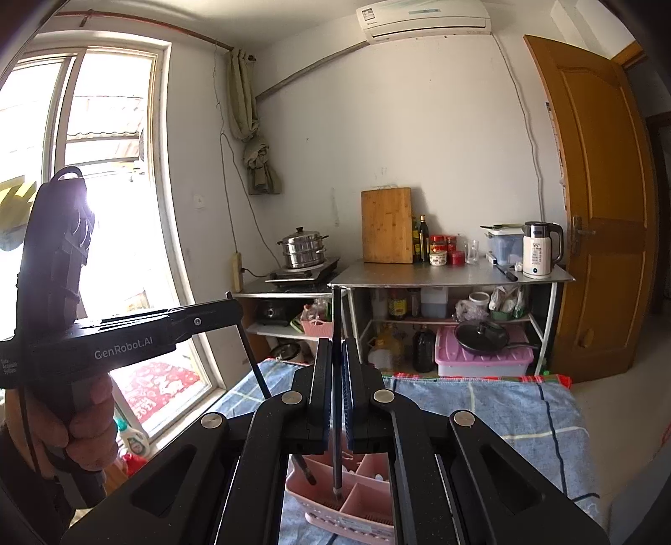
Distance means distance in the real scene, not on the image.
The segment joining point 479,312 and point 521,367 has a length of 0.40 m.
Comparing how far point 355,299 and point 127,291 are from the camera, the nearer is point 355,299.
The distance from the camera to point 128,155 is 1.99 m.
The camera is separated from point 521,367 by 0.94 m.
